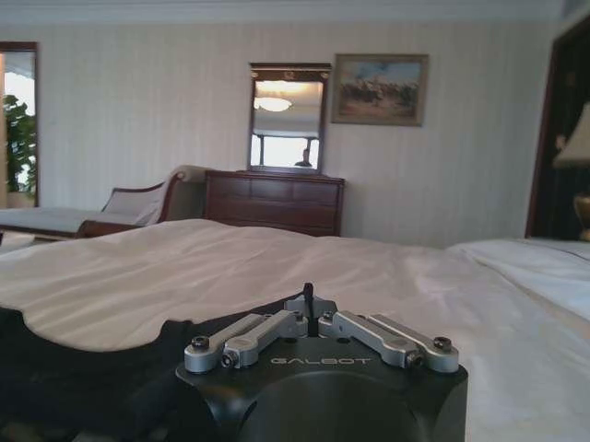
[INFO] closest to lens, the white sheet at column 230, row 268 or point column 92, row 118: The white sheet at column 230, row 268.
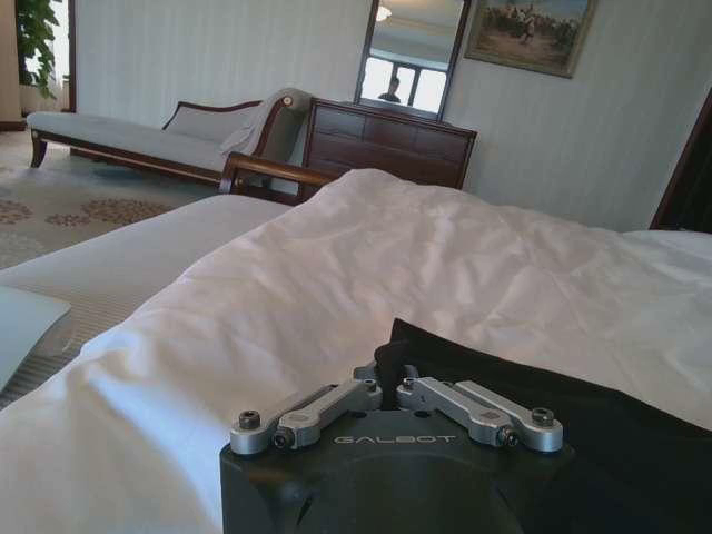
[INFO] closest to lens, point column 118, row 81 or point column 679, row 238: Point column 679, row 238.
